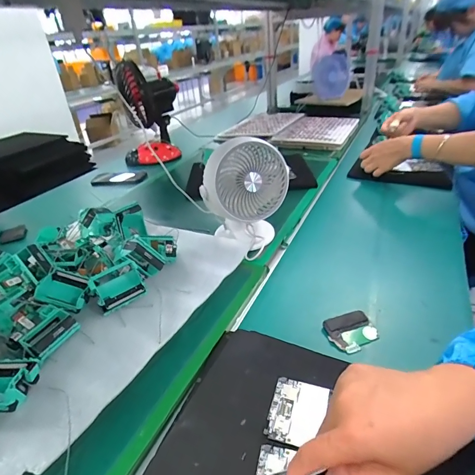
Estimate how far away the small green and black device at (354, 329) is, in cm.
47.0
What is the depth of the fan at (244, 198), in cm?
61.0
